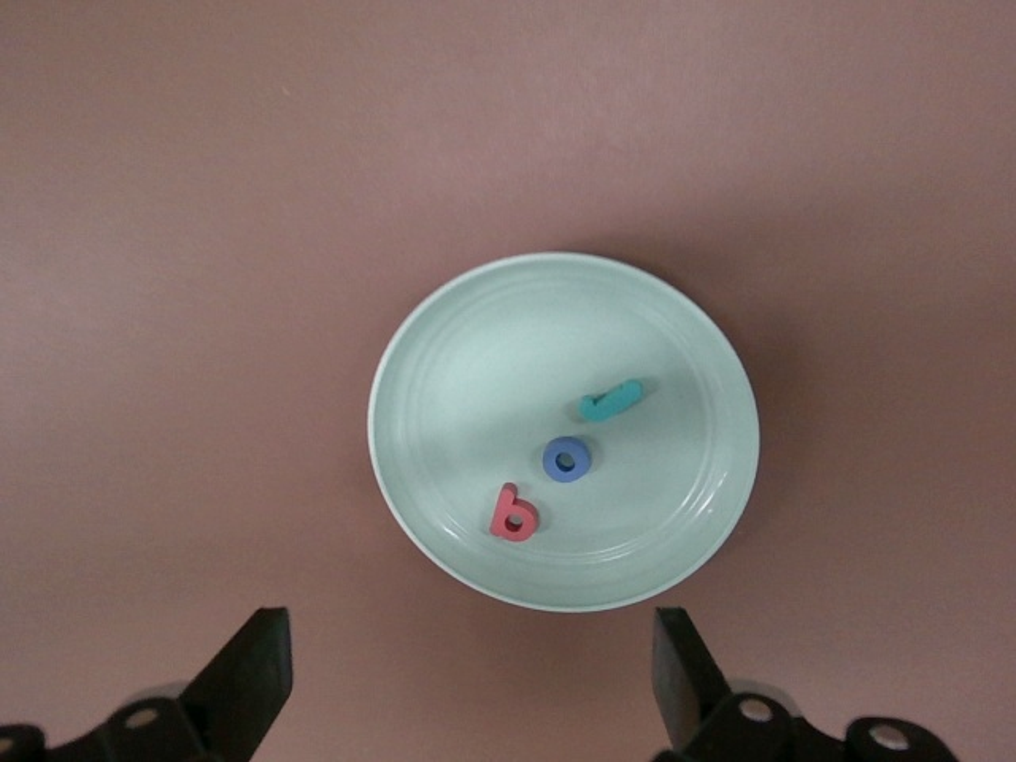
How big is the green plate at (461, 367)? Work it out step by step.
Real span ≈ 19.3 cm
Opposite edges: (369, 433), (758, 433)
Span in the image = 758 − 369 = 389 px
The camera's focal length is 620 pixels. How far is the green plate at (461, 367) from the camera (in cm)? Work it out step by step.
Distance = focal length × real span / span in the image = 620 × 19.3 / 389 = 30.8 cm
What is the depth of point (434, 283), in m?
0.32
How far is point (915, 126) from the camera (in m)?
0.26
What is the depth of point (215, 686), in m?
0.11
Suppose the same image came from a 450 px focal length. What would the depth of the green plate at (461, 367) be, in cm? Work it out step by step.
Distance = focal length × real span / span in the image = 450 × 19.3 / 389 = 22.3 cm
